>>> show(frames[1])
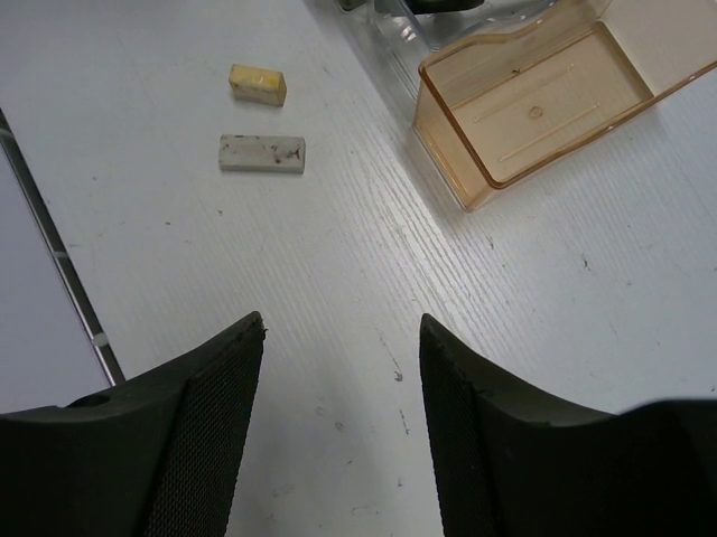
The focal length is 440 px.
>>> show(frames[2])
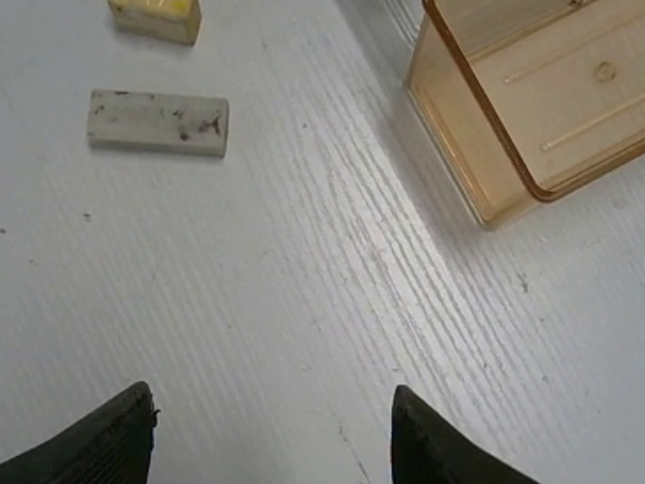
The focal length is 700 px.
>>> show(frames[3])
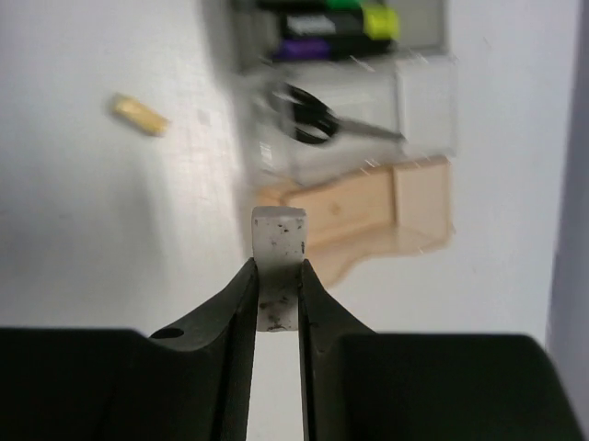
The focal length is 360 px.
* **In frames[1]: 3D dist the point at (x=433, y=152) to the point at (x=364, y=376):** 6.0 inches.
